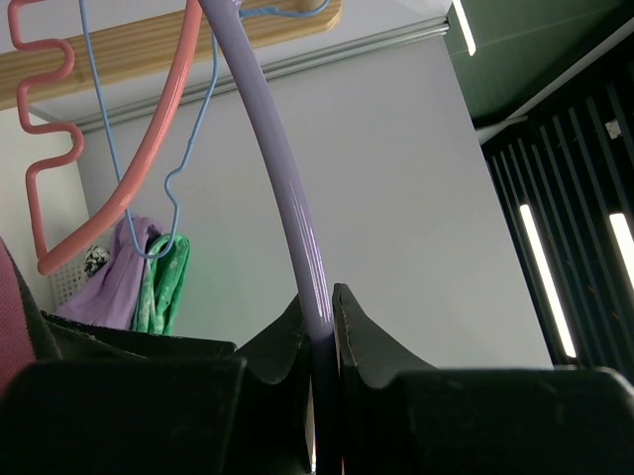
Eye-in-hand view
Input: Please report the distance between the lens and point (x=558, y=264).
[A] 310.4 inches
[B] 100.5 inches
[C] 57.2 inches
[D] 176.6 inches
Output: B
Input: Quick one: depth of point (x=385, y=32)?
[A] 78.5 inches
[B] 36.3 inches
Output: B
Input: Taking depth into account, what's the distance between point (x=509, y=331) and point (x=385, y=32)?
[A] 49.2 inches
[B] 18.5 inches
[C] 30.2 inches
Output: C
Input: Please tell me the depth of point (x=252, y=218) as seen from the camera.
[A] 26.0 inches
[B] 36.7 inches
Output: B
Input: With point (x=25, y=154) as zero, what's the depth of point (x=146, y=93)?
[A] 3.4 inches
[B] 13.5 inches
[C] 6.8 inches
[D] 1.7 inches
Output: C
Input: Estimate the distance from the camera to point (x=505, y=270).
[A] 16.9 inches
[B] 35.6 inches
Output: B
